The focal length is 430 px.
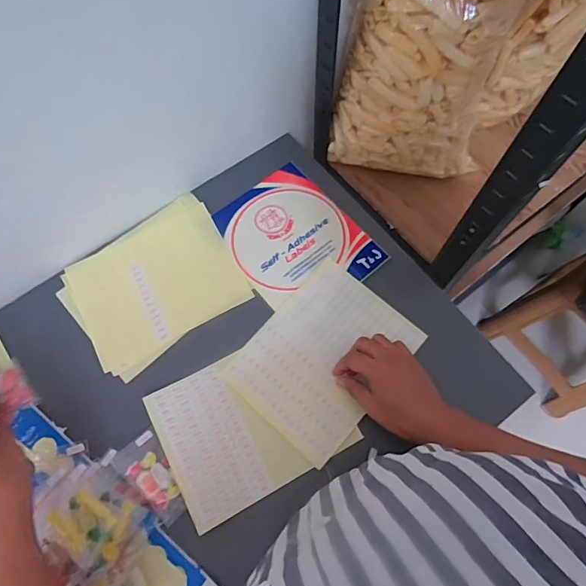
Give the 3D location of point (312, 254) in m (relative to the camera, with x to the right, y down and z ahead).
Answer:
(0.026, -0.052, 0.572)

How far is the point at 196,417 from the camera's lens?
500 mm

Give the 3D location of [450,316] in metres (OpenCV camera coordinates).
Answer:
(0.199, 0.030, 0.542)

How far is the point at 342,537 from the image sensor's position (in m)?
0.261

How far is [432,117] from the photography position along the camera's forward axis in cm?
50.6

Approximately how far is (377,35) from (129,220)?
40.1 cm

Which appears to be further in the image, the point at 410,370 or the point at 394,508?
the point at 410,370

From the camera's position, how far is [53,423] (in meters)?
0.501

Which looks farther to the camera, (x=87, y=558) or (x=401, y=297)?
(x=401, y=297)

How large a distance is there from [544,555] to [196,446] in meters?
0.369

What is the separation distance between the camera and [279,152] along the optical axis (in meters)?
0.630

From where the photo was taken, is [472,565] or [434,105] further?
[434,105]

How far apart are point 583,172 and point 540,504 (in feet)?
1.945

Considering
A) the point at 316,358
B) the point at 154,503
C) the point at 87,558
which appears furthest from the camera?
the point at 316,358

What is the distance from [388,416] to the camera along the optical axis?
45.4cm

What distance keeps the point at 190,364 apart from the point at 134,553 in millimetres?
207

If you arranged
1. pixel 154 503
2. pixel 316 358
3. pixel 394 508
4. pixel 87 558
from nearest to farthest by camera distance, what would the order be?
pixel 394 508 < pixel 87 558 < pixel 154 503 < pixel 316 358

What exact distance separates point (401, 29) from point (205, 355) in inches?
16.70

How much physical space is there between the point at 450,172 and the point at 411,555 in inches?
21.00

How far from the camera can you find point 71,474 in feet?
1.487

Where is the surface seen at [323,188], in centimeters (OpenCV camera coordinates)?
(4.4, -14.9, 61.2)

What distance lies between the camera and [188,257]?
57.6cm

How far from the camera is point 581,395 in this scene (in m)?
1.136
